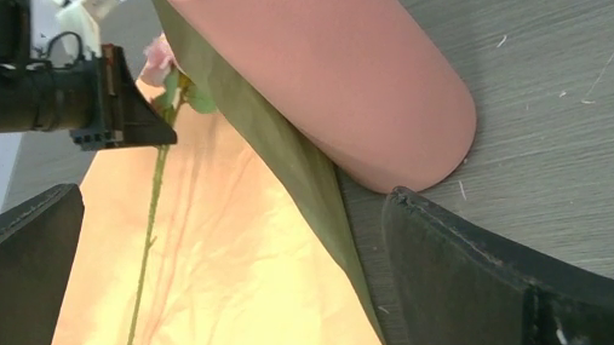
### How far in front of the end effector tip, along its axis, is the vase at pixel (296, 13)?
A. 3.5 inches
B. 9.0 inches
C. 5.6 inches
C. 5.6 inches

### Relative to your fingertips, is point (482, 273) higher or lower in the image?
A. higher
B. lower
B. lower

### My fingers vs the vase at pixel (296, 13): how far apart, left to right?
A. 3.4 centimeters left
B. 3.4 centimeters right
B. 3.4 centimeters right

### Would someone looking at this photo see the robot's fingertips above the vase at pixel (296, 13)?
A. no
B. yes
A. no

